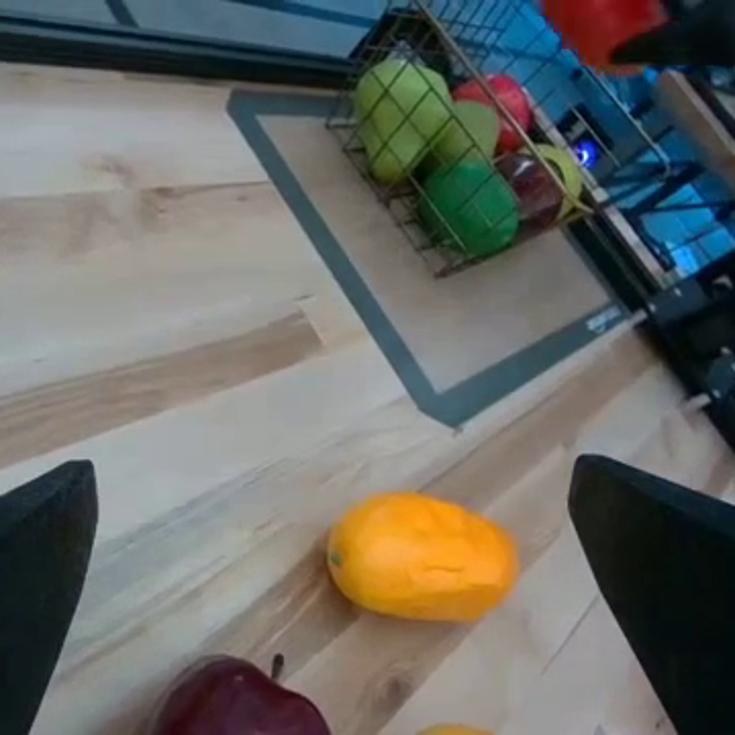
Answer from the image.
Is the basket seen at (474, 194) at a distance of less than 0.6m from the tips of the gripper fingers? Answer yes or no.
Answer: yes
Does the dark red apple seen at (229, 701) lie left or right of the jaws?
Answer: left
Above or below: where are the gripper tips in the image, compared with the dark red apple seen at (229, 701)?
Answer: above
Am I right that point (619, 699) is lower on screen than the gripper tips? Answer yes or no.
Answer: yes
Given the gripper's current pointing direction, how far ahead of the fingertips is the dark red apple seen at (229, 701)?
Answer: 6.9cm
